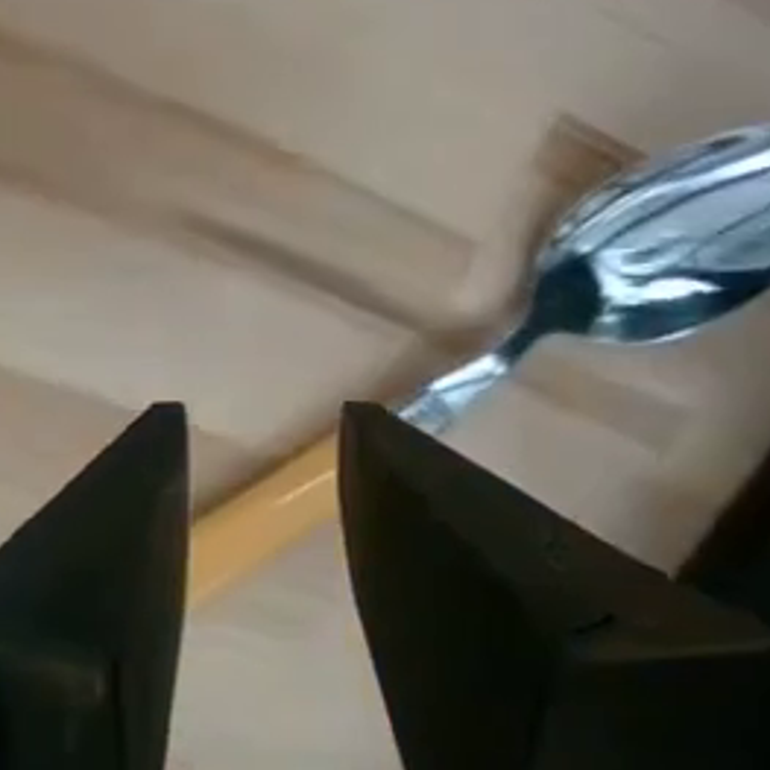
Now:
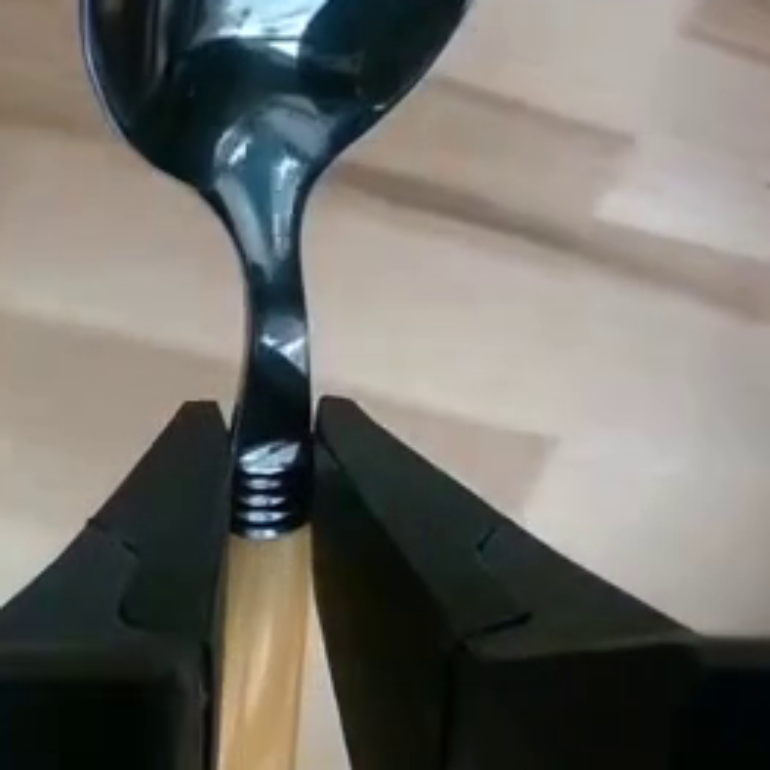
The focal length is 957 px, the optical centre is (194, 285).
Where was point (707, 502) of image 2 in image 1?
hidden
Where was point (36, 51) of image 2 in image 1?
out of view
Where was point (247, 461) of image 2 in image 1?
moved
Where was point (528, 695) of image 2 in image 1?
on the gripper
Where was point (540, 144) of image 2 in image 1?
[407, 241]
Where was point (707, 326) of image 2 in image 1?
[519, 407]
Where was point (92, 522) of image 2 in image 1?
on the gripper
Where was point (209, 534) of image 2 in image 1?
on the gripper
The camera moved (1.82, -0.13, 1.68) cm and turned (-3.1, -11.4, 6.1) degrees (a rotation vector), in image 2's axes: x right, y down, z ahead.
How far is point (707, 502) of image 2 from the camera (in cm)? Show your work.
Same point in image 1: hidden, so can't triangulate
Depth ~ 18.4 cm
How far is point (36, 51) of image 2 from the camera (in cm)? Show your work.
Same point in image 1: out of view, so can't triangulate
Depth ~ 14.7 cm
